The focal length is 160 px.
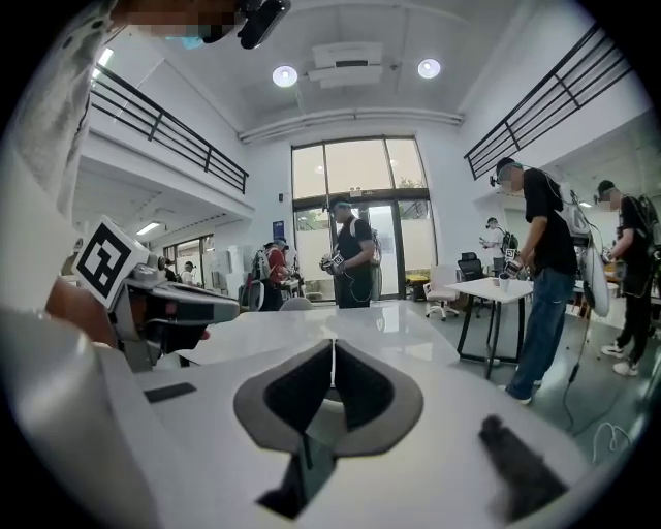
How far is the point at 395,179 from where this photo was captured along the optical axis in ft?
11.796

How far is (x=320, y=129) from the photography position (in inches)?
135.11

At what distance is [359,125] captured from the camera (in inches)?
131.17

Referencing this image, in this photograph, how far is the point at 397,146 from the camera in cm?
358.3

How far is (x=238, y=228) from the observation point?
12.171 feet

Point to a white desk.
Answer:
[500,292]

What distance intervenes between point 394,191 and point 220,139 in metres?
4.491

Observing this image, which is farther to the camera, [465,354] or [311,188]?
[311,188]

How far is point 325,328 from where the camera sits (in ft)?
2.554

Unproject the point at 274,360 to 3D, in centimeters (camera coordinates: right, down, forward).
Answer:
(-21.1, 34.0, 48.5)

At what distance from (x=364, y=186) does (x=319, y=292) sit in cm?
291.3

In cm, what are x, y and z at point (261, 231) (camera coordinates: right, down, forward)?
(-178.5, -81.2, 363.5)

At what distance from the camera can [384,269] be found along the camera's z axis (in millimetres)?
3727

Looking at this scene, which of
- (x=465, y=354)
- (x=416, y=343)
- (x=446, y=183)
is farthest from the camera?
(x=446, y=183)

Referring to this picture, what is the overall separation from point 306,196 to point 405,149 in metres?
3.100

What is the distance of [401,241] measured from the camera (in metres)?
3.624

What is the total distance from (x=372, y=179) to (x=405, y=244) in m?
1.865

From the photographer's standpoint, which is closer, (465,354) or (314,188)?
(465,354)
